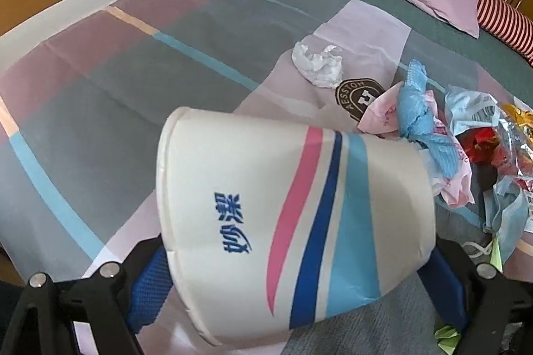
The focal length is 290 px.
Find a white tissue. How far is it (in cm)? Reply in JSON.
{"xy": [318, 60], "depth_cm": 28.1}
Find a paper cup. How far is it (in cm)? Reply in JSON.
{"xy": [290, 223], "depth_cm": 8.1}
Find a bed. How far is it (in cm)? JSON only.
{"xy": [78, 70], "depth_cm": 23.2}
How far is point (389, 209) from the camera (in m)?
0.085
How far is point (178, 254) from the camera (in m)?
0.075
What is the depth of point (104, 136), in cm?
19.5
